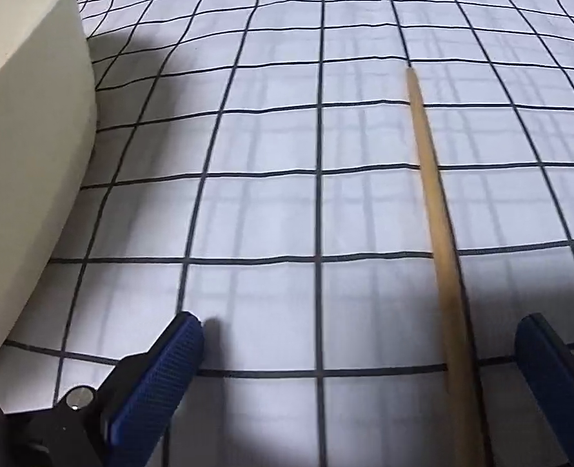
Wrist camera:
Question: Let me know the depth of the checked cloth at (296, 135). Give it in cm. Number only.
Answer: 16.7

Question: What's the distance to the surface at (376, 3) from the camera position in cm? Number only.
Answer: 22.9

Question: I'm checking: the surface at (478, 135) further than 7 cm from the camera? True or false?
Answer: True

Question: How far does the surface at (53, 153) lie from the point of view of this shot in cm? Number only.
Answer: 13.1

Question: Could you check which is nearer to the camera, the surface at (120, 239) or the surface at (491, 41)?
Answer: surface at (120, 239)

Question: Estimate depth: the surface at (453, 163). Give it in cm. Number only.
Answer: 14.7

